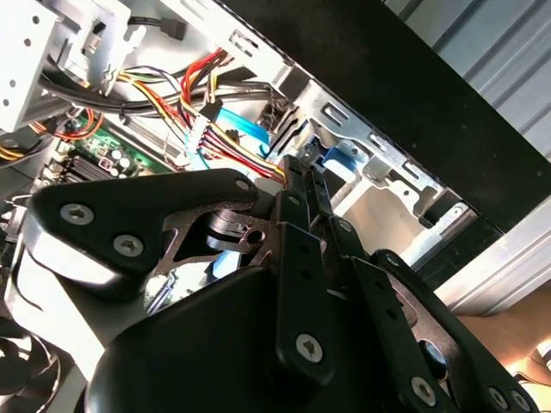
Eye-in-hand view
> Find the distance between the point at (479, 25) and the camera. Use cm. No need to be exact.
28
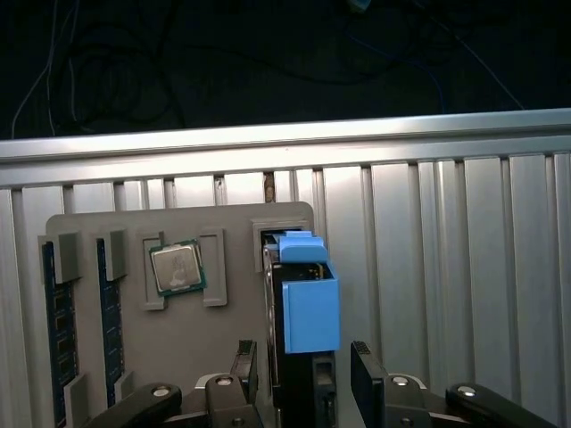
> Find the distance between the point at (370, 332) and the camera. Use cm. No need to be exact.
29
